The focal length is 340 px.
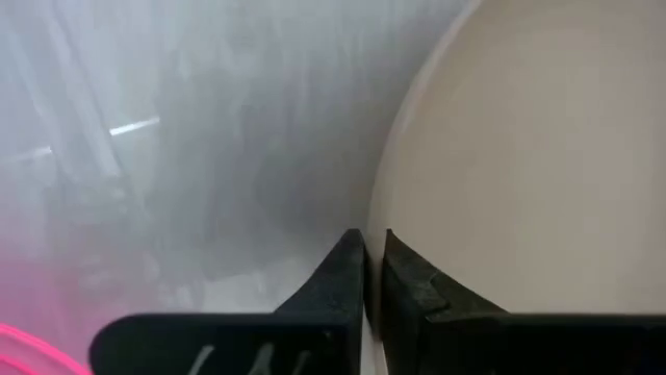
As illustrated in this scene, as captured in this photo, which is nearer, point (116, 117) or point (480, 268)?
point (116, 117)

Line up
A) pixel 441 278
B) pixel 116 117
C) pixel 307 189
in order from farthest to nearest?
pixel 307 189 → pixel 116 117 → pixel 441 278

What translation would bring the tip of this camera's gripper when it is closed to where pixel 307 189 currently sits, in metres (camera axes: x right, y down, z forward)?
(-0.019, -0.020, 0.003)

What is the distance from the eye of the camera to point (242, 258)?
0.11m

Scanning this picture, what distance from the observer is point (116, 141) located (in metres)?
0.09

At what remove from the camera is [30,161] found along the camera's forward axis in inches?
3.42

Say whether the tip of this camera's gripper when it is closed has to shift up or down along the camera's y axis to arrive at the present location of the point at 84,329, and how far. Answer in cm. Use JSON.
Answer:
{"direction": "down", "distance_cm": 2.1}

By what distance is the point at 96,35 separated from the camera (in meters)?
0.09

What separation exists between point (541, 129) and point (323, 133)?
0.08 metres

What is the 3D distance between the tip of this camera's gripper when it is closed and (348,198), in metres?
0.02

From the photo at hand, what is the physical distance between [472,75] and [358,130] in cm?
4.2

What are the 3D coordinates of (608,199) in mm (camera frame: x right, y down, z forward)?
(113, 4, 138)

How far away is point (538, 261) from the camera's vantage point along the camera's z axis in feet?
0.44

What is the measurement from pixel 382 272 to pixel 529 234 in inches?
3.11

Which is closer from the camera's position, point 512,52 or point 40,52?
point 40,52

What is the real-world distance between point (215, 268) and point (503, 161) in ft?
0.34

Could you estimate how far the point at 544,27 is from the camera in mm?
111

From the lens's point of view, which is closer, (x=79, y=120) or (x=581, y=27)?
(x=79, y=120)

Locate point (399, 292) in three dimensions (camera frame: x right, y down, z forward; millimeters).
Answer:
(13, 21, 71)

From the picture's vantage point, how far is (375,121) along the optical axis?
0.12 metres

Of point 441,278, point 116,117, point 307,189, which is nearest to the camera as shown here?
point 441,278

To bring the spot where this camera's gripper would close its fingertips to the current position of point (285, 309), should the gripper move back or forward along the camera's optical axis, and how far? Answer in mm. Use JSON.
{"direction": "back", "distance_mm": 50}

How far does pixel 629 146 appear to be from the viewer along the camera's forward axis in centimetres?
13.5

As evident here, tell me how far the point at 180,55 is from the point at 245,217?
5.1 centimetres

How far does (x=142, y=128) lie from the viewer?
9.4 cm

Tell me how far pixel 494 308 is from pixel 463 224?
63mm

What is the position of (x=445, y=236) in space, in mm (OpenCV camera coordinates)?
(39, 16, 118)
